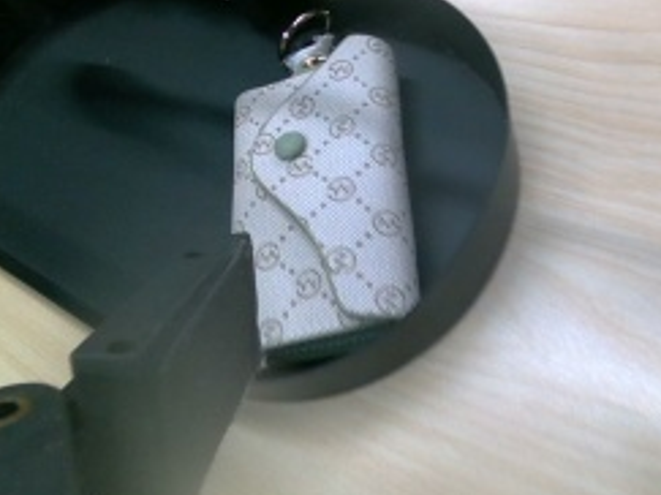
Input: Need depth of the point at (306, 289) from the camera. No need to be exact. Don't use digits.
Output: Eighteen centimetres.
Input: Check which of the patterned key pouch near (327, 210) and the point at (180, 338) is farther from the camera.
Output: The patterned key pouch near (327, 210).
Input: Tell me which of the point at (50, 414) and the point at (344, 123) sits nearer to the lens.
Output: The point at (50, 414).
